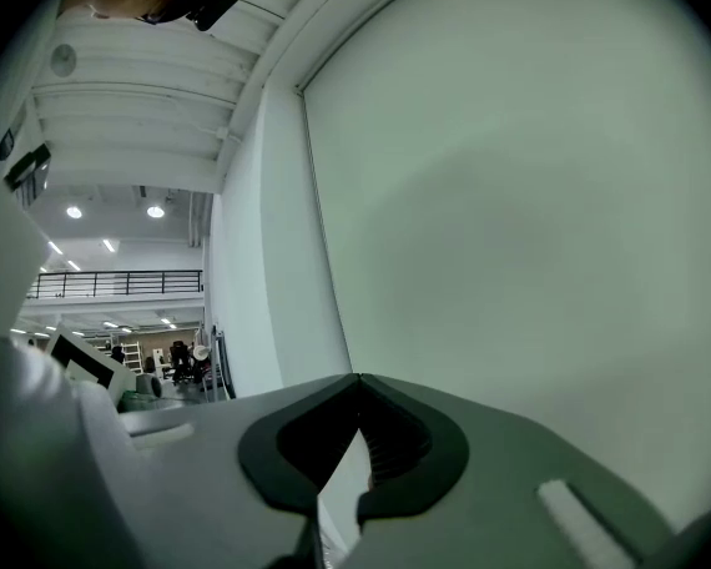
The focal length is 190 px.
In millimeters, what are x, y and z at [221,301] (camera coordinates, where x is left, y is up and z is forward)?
(990, -120, 1228)

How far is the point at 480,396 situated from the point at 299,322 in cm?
43.5

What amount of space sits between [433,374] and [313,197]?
651 mm

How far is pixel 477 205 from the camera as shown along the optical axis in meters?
0.278

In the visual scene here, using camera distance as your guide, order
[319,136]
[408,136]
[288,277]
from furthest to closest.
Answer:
[319,136], [288,277], [408,136]

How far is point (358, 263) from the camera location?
485mm

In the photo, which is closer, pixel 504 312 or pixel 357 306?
pixel 504 312

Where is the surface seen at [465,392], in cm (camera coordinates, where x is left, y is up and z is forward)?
(-20.7, -20.4, 29.2)

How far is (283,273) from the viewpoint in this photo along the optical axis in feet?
1.578

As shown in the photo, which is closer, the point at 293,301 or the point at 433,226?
the point at 433,226

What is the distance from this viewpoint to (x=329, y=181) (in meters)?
0.571

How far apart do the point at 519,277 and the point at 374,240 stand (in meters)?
0.311

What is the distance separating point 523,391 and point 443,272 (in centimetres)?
25.5

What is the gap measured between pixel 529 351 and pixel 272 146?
904 mm

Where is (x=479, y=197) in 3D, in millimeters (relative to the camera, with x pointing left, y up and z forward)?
(-214, 152, 273)

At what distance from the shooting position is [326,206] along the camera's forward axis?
586 mm

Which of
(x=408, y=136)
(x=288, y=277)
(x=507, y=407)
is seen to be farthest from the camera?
(x=288, y=277)

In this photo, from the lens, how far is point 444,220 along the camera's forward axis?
1.057ft

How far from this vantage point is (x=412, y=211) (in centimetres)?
37.1

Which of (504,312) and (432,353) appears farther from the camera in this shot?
(432,353)

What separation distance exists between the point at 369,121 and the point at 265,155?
1.181 ft

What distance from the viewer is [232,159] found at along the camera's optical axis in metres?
1.207

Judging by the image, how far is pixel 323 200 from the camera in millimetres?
597
